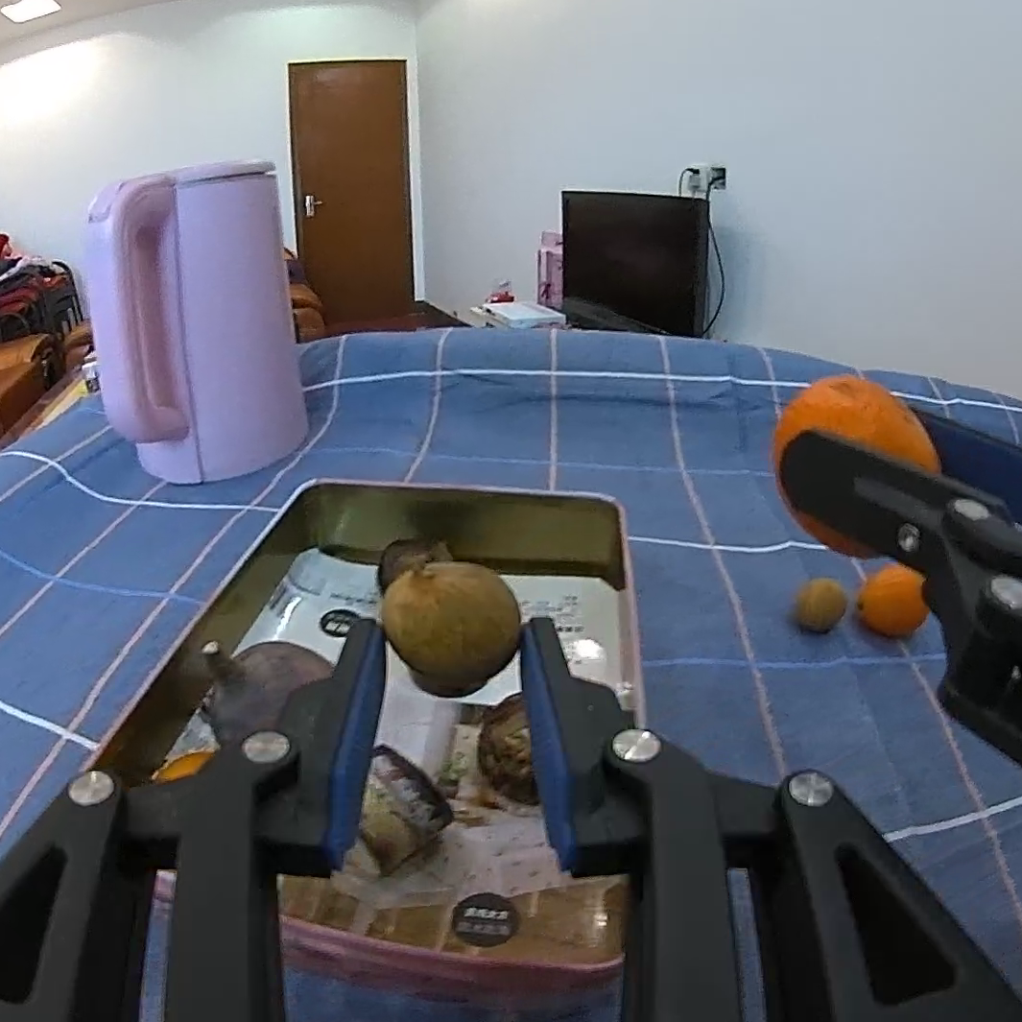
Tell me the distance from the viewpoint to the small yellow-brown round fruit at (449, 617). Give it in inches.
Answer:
Its depth is about 4.4 inches.
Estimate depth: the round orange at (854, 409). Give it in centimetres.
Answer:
Maybe 10.6 centimetres.
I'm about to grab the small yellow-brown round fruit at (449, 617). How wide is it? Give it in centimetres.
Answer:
2.6 centimetres or so.
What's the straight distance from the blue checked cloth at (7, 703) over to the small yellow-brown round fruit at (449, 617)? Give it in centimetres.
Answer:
My estimate is 21.8 centimetres.
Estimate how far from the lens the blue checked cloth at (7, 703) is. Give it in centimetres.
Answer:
18.8 centimetres or so.
